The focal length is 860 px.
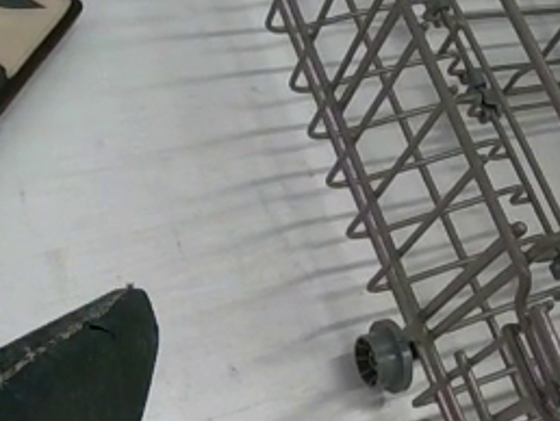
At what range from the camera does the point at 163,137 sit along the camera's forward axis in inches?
18.17

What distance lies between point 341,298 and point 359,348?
3.5 centimetres

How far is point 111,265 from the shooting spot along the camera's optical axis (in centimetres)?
42.1

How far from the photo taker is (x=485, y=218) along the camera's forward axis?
476mm

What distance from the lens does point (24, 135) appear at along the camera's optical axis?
1.454 feet

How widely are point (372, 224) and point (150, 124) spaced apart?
132 millimetres

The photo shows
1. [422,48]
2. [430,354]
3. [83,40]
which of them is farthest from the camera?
[83,40]

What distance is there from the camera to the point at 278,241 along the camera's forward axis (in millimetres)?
448

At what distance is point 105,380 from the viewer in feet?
0.435

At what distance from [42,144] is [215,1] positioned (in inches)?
5.52

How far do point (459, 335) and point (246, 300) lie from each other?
4.41 inches

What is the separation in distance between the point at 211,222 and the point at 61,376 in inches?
12.86

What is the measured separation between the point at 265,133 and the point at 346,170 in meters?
0.066

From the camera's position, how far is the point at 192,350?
410mm

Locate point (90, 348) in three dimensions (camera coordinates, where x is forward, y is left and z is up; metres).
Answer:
(0.127, 0.027, -0.020)

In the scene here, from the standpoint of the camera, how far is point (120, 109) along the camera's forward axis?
46.3 centimetres

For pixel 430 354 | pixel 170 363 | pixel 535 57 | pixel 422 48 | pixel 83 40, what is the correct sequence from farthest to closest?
pixel 83 40 > pixel 170 363 > pixel 430 354 > pixel 422 48 > pixel 535 57

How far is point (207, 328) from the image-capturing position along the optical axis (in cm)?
41.7

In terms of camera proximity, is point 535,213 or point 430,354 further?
point 535,213

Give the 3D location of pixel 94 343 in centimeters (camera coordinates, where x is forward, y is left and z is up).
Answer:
(12.9, 2.6, -1.9)

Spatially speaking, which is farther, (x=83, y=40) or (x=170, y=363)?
(x=83, y=40)

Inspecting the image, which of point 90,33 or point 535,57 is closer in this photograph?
point 535,57

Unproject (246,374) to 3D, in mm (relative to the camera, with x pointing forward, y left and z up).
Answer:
(410, 15, -78)
